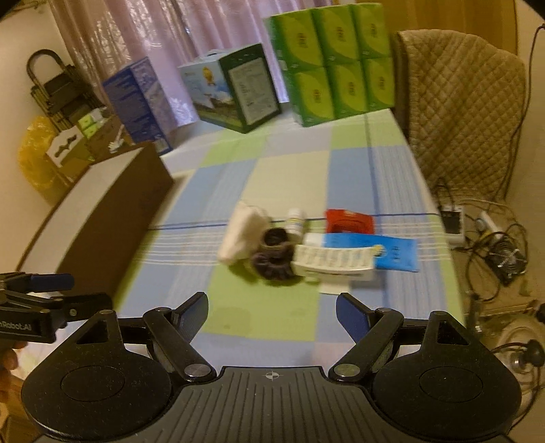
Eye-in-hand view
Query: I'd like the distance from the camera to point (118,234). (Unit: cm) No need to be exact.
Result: ~37 centimetres
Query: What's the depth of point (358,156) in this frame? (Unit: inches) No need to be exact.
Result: ~16 inches
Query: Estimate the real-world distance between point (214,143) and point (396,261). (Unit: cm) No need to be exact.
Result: ~48 centimetres
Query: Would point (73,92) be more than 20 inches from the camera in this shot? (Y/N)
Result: Y
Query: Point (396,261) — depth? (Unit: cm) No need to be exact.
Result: ~26 centimetres
